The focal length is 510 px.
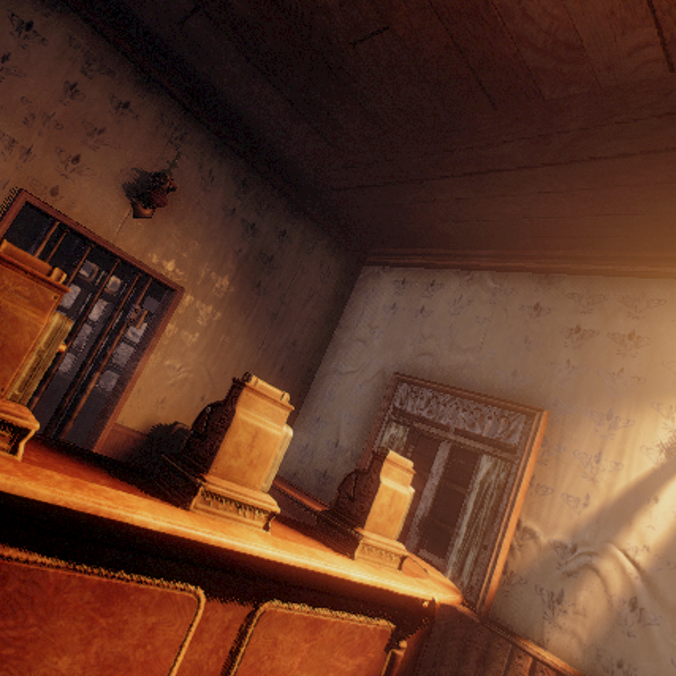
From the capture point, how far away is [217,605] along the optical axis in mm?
2104

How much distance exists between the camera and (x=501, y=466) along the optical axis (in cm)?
439

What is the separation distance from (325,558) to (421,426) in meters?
2.64

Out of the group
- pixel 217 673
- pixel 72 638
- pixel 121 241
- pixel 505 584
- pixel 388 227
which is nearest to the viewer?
pixel 72 638

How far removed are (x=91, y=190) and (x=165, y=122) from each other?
3.20 feet

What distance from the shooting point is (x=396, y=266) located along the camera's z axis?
6.17 metres

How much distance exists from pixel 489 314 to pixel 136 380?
3.43 metres

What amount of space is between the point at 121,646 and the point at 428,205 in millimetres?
4254

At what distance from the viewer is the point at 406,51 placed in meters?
3.22

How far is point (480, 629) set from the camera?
4.01 m

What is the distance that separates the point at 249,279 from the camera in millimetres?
5367

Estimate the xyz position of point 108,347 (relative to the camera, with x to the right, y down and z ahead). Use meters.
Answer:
(-2.09, 0.08, 4.44)

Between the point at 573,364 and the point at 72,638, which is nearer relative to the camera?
the point at 72,638

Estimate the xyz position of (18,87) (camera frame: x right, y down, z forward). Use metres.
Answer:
(-2.51, -1.96, 3.59)

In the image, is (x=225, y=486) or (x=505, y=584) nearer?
(x=225, y=486)

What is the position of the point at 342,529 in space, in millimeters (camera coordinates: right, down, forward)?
(11, 1062, 2985)

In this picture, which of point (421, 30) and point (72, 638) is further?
point (421, 30)

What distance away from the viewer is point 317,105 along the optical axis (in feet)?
13.4

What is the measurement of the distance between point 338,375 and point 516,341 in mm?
2061

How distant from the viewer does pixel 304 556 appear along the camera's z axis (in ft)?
7.57

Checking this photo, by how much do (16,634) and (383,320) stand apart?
4.76 meters

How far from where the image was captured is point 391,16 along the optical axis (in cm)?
300

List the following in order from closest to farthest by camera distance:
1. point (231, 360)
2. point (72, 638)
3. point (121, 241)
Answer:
point (72, 638), point (121, 241), point (231, 360)
